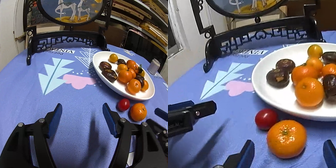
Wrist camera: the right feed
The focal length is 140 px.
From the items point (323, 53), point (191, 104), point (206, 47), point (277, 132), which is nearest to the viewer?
point (277, 132)

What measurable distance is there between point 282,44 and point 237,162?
43.9 centimetres

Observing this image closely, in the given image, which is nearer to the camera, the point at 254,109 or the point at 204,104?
the point at 204,104

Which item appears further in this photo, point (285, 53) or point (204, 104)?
point (285, 53)

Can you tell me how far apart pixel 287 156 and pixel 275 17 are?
1205mm

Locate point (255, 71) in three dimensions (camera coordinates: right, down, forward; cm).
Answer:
(0.7, -2.4, 26.4)

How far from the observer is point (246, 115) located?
22.2 cm

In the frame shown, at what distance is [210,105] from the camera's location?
18.3 cm

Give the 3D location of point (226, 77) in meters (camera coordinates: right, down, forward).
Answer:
(-0.065, -0.016, 0.357)

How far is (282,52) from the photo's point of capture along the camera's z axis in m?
0.323

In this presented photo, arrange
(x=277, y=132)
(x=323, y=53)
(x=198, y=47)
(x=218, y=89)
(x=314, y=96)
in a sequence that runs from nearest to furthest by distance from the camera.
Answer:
(x=277, y=132), (x=314, y=96), (x=323, y=53), (x=218, y=89), (x=198, y=47)

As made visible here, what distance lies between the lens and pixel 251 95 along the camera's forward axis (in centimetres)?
26.3

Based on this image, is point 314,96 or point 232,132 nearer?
point 314,96

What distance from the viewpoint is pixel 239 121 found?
0.711ft

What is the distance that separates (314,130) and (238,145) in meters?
0.105

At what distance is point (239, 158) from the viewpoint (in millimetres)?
89

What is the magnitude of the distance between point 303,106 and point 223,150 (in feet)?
0.430

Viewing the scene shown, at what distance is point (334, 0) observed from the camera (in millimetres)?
791

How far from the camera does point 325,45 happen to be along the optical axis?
0.307 meters

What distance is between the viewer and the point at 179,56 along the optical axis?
120.5 cm

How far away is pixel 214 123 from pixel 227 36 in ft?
1.058

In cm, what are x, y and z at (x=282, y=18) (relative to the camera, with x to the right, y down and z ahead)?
(8.5, -21.2, 40.9)

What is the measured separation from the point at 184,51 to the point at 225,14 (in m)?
1.003
